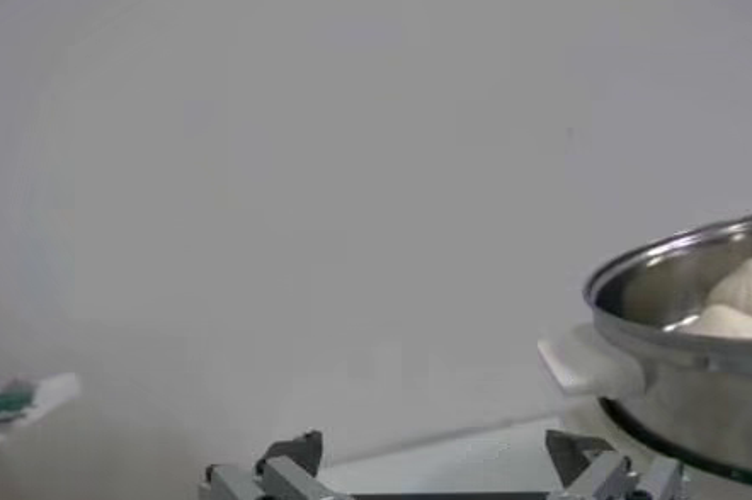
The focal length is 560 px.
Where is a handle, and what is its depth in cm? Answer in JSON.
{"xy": [592, 369], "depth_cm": 31.2}
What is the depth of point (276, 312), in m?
0.664
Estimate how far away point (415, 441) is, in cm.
69.6
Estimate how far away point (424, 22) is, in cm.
58.1
